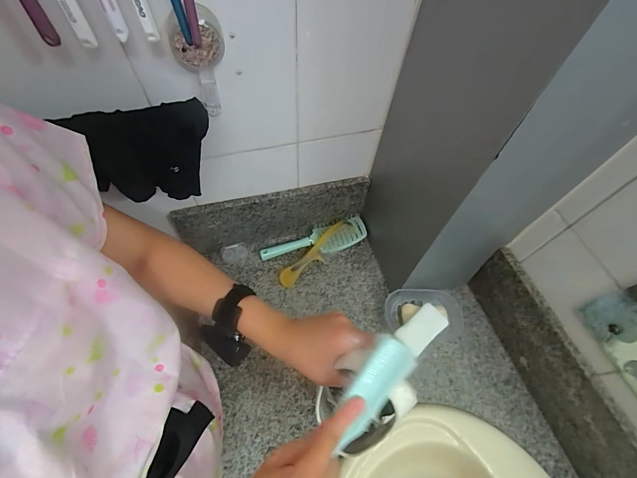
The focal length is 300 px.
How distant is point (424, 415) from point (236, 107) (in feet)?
1.976

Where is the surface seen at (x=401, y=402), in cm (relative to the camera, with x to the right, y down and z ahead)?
(8.8, 17.3, 32.3)

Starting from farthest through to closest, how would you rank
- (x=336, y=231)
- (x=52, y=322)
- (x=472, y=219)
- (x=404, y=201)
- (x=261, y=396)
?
(x=336, y=231), (x=404, y=201), (x=261, y=396), (x=472, y=219), (x=52, y=322)

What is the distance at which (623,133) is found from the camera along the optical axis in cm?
33.9

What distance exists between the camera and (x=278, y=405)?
1.793 ft

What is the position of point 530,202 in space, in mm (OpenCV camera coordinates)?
(306, -52, 438)

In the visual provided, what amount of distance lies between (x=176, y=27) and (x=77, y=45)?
110mm

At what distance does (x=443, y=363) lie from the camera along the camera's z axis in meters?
0.602

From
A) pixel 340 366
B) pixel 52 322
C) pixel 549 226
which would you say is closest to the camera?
pixel 52 322

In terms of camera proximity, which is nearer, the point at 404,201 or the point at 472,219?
the point at 472,219

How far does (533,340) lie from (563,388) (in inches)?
3.17

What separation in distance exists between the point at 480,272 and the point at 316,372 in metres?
0.462

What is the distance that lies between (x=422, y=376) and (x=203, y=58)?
0.629m

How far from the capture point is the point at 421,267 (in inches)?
21.62

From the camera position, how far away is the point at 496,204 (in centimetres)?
42.2

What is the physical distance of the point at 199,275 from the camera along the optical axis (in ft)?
1.274

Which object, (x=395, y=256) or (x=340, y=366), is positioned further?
(x=395, y=256)

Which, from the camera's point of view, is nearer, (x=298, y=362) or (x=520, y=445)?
(x=298, y=362)

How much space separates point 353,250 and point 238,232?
26.6 cm

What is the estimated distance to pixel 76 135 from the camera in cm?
31.3

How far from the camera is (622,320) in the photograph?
0.414 m

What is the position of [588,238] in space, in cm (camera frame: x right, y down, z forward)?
(38.8, -0.1, 43.7)

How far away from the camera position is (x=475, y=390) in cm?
58.0
